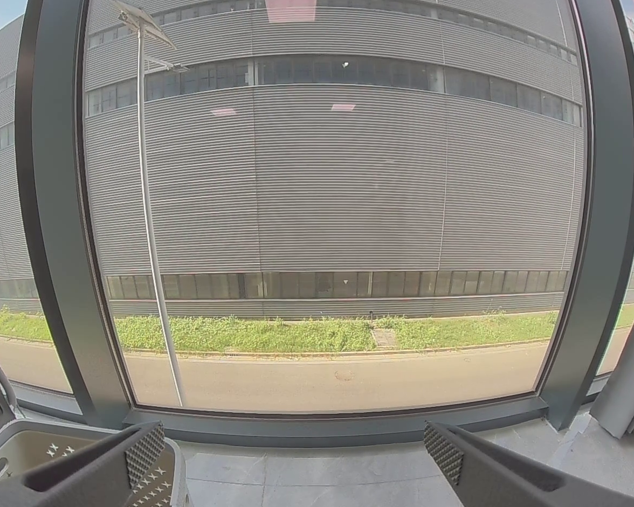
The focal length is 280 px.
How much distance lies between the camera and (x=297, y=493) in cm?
50.9

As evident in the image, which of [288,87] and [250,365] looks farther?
[250,365]

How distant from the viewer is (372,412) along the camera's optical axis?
73.0 cm

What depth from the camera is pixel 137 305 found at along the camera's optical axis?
65.9 cm

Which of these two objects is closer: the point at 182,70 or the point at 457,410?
the point at 182,70

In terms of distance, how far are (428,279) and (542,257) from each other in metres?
0.365

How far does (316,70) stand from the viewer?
1.777ft

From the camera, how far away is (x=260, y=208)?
1.998 feet

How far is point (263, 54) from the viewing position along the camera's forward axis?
1.696ft

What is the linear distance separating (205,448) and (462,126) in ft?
3.339

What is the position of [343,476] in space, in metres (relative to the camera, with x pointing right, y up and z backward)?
(0.078, -0.541, -0.562)

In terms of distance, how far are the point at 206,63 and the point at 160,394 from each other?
0.892 meters

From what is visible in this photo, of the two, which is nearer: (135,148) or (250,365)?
(135,148)

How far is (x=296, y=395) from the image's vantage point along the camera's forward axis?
73.8 centimetres

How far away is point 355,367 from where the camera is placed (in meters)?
0.743

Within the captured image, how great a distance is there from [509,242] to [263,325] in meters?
0.683

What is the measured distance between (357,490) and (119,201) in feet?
2.964

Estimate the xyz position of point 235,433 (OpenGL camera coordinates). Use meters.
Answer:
(-0.211, -0.481, -0.637)

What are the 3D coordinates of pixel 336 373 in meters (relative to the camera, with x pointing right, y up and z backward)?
(0.060, -0.335, -0.744)

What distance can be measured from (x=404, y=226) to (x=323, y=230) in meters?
0.188

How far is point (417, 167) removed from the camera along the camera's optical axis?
0.604 meters
